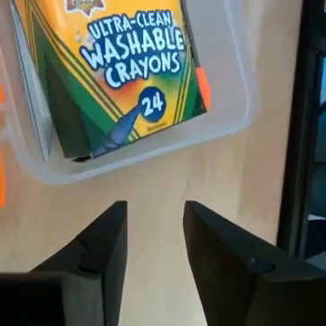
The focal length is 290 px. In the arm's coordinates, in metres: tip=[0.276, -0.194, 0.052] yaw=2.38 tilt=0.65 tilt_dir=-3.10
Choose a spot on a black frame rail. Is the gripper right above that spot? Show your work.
Black frame rail: at (298, 136)
Spot straight below the gripper: (93, 211)
Error right in the picture ~ 0.174 m
Error up in the picture ~ 0.057 m
Picture right, in the arm's axes = (cos(yaw), sin(yaw)) = (cos(2.38), sin(2.38)) = (-0.724, 0.690)
Picture up, in the arm's axes = (-sin(yaw), cos(yaw)) = (-0.690, -0.724)
Move = error right * picture right + error up * picture up = 0.174 * (-0.724, 0.690) + 0.057 * (-0.690, -0.724) = (-0.165, 0.079) m
Target = tip + move = (0.276, -0.194) + (-0.165, 0.079) = (0.111, -0.115) m
Distance to move = sqrt((-0.165)**2 + 0.079**2) = 0.183 m
Lined up (within 0.02 m)? 0.183 >= 0.02, so no
